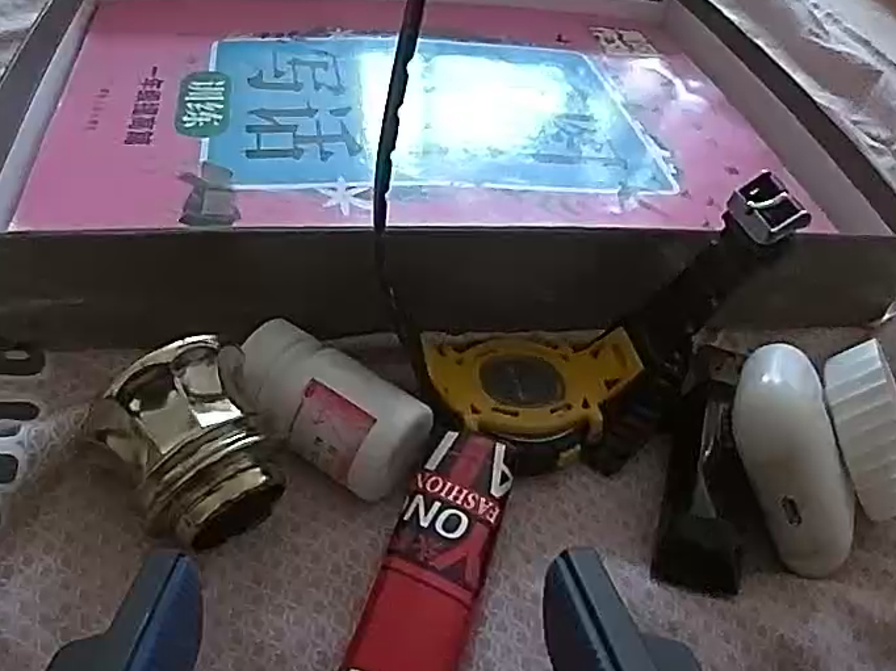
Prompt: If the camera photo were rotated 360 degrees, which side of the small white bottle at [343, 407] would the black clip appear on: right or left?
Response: right

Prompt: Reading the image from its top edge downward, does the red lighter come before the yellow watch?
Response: no

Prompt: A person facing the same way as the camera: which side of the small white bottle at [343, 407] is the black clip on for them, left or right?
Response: right

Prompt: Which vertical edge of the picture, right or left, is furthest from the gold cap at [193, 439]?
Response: right

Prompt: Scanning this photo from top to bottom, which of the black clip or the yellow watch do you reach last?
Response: the black clip

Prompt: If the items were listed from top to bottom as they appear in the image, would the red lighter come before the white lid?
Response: no

